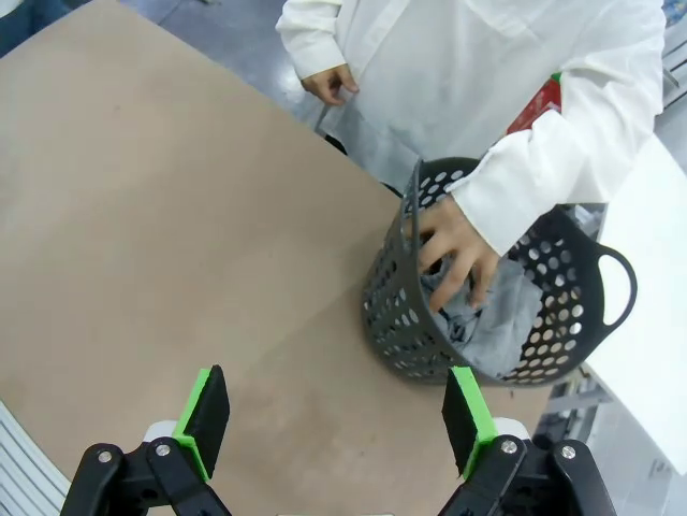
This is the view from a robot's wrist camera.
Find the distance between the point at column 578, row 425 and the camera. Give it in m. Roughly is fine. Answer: 1.63 meters.
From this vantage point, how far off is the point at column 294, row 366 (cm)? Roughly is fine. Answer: 45 centimeters.
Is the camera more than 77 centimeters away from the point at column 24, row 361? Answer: Nope.
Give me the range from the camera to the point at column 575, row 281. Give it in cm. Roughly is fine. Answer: 41 centimeters.
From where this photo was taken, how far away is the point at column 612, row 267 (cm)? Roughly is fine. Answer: 72 centimeters.
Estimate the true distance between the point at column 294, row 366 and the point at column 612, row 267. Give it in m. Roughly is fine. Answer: 0.71 meters.
